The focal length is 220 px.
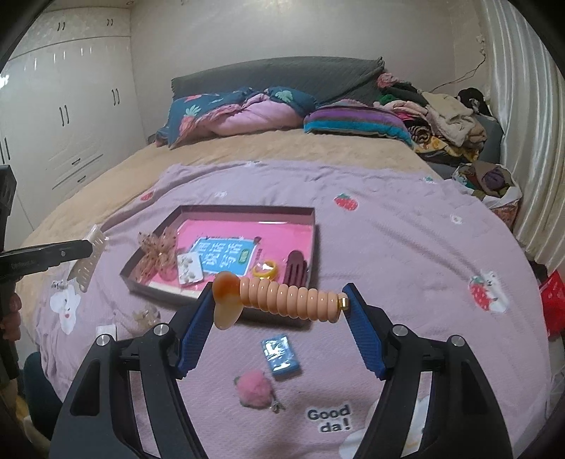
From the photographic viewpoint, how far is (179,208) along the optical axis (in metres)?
0.455

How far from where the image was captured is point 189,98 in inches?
47.73

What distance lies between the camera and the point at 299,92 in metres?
1.170

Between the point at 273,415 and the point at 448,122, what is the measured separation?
1838 millimetres

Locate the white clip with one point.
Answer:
(90, 261)

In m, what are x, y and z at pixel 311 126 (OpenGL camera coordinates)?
(0.175, 0.587, -1.102)

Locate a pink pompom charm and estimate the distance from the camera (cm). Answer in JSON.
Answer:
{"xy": [254, 388], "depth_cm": 17.1}

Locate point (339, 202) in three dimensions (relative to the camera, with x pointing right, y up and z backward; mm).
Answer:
(134, 68, -479)

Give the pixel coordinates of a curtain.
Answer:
(530,141)

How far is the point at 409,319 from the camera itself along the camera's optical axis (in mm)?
233

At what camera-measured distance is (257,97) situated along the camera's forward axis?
48.15 inches

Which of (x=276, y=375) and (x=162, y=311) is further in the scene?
(x=162, y=311)

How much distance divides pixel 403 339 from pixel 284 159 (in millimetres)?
778

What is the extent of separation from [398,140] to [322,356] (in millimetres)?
1193

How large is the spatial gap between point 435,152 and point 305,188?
1359mm

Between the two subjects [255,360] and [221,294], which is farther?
[255,360]

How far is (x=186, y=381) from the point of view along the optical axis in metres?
0.193

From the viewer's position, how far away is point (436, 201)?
45.7 cm

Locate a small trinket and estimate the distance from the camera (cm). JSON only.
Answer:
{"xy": [142, 316], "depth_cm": 24.4}

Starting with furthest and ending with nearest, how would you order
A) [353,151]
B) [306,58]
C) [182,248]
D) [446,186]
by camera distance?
[306,58] → [353,151] → [446,186] → [182,248]

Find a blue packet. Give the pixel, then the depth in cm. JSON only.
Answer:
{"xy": [280, 355], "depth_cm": 20.3}

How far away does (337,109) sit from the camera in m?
1.063
